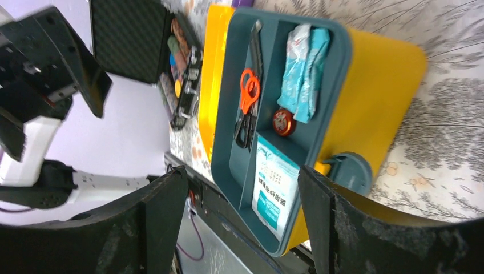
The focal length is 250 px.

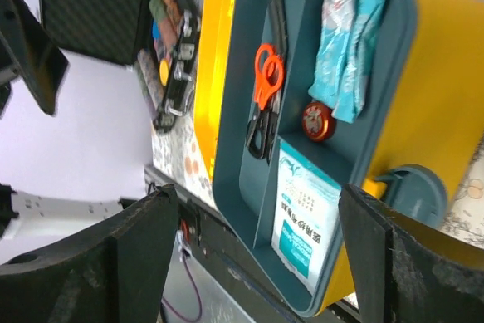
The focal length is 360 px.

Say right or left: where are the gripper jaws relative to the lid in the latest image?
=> left
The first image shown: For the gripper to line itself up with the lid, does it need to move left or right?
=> right
